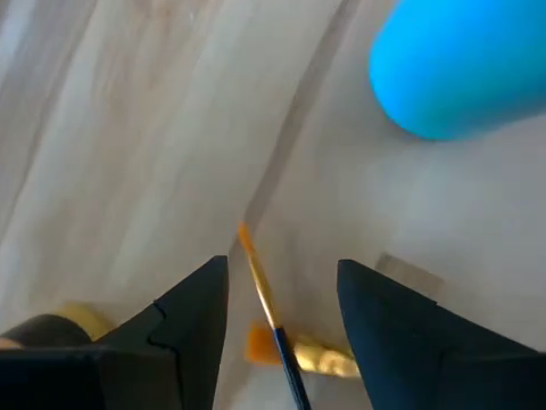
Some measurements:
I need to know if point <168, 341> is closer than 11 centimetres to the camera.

yep

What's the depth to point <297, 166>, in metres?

About 0.131 metres.

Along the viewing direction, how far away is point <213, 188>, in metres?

That's 0.131 metres.

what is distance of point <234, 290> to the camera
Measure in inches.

It's roughly 5.2 inches from the lens.

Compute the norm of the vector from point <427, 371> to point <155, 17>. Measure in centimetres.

They're about 13.5 centimetres apart.

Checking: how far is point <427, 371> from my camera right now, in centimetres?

It's roughly 6.4 centimetres from the lens.

